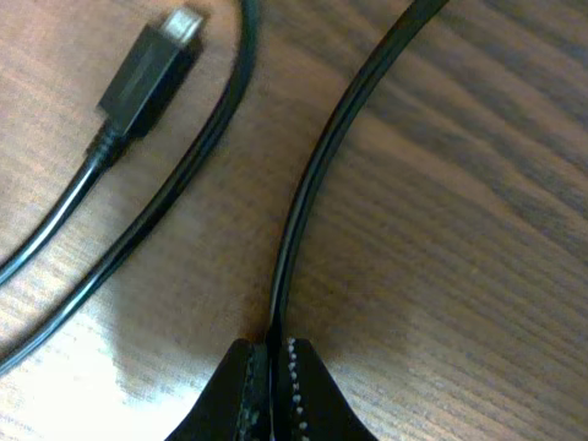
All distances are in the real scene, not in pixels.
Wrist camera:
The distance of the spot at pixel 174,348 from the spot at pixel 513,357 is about 85 mm.
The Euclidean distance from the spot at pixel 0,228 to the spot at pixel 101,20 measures 53 mm.
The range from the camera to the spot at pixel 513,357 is 102 mm.
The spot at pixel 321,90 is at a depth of 89 mm.
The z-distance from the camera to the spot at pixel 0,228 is 89 mm.
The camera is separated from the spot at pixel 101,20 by 84 mm.
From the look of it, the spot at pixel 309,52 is 88 mm from the camera.
